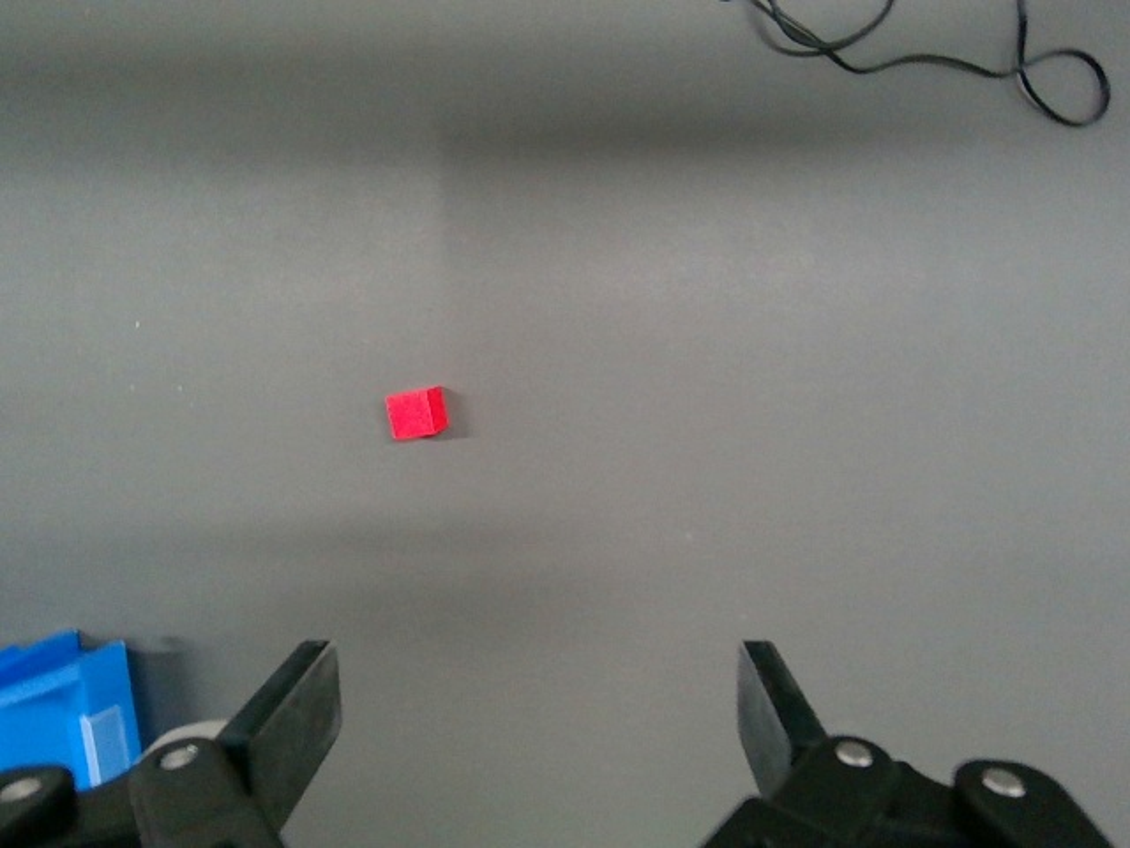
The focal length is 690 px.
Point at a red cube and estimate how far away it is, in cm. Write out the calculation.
Pixel: (417, 414)
Edge pixels: (389, 419), (446, 408)
Size in pixels = sqrt((446 - 389)^2 + (419 - 408)^2) = 58 px
True size: about 4.7 cm
Depth = focal length * true size / size in pixels = 690 * 4.7 / 58 = 55.9 cm
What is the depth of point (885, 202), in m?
0.549
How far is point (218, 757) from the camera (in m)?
0.111
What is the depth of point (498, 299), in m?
0.570
